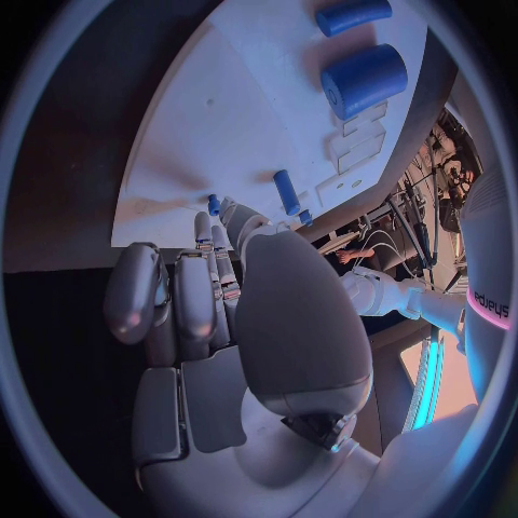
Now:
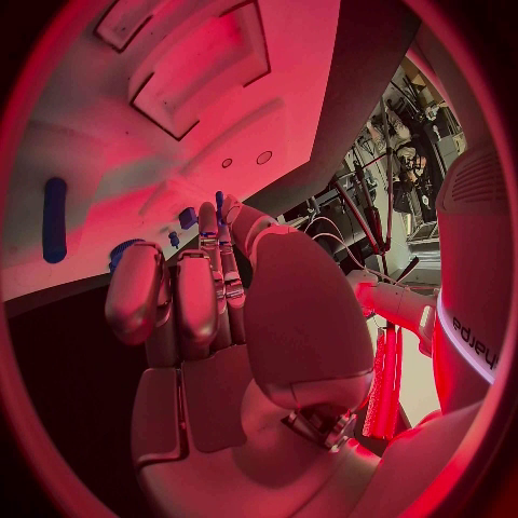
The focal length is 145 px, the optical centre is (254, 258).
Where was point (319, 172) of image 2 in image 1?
[379, 192]
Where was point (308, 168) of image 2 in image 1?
[373, 190]
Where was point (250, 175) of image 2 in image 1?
[343, 193]
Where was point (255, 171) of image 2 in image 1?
[346, 191]
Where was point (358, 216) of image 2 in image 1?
[409, 231]
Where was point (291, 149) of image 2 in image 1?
[368, 178]
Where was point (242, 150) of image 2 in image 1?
[347, 178]
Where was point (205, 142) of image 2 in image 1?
[335, 173]
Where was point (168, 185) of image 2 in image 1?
[306, 192]
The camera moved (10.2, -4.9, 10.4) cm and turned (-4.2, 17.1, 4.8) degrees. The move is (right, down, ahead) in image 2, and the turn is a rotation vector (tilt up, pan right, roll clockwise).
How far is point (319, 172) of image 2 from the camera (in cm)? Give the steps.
In image 1: (379, 192)
Lens distortion: too large to triangulate
Depth by eye ≈ 34.9 cm
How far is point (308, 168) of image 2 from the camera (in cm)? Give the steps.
In image 1: (373, 190)
Lens distortion: too large to triangulate
Depth by eye ≈ 29.4 cm
